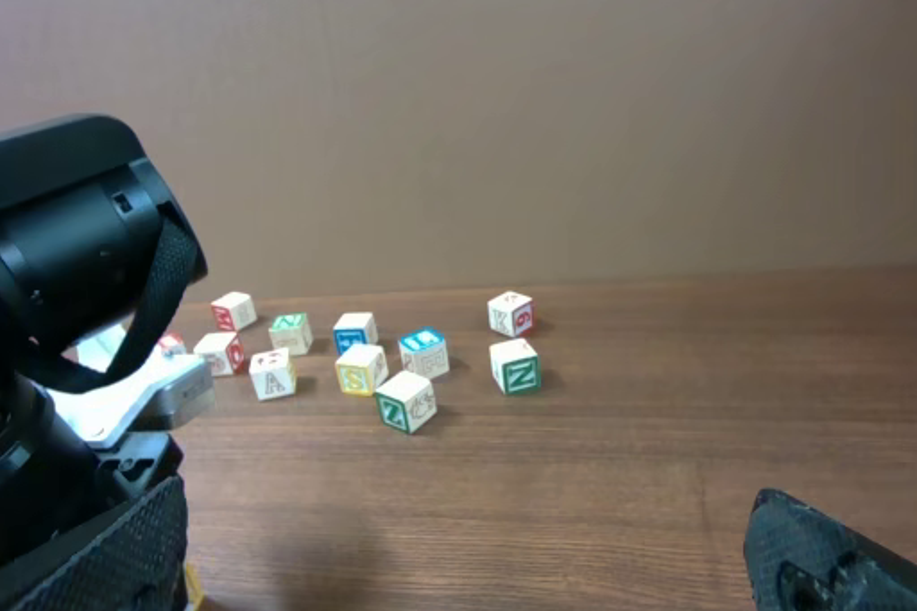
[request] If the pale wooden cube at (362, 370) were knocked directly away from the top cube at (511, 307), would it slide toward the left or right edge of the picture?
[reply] left
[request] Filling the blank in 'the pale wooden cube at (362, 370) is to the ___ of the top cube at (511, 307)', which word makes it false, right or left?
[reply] right
